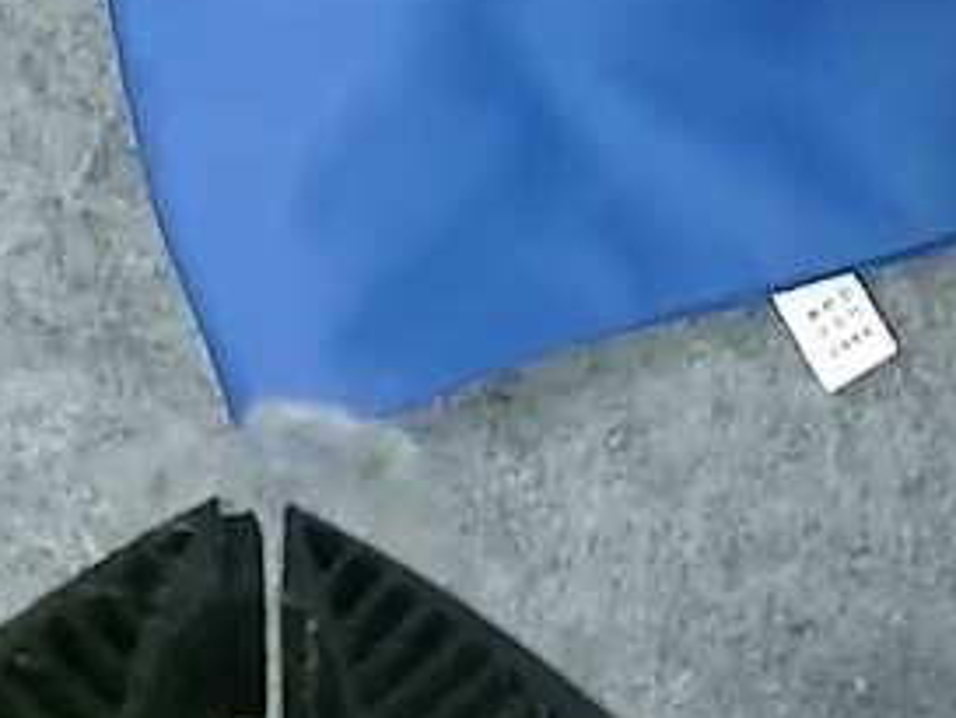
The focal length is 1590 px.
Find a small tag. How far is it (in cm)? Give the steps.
Location: (831, 316)
Opposite edges: (812, 285), (864, 373)
Span in pixels = sqrt((864 - 812)^2 + (373 - 285)^2) = 102 px
Actual span: about 1.7 cm
Depth = focal length * actual span / span in pixels = 1590 * 1.7 / 102 = 26.5 cm
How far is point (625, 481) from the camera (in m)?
0.264
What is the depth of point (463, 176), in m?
0.239
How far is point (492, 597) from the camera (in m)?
0.265
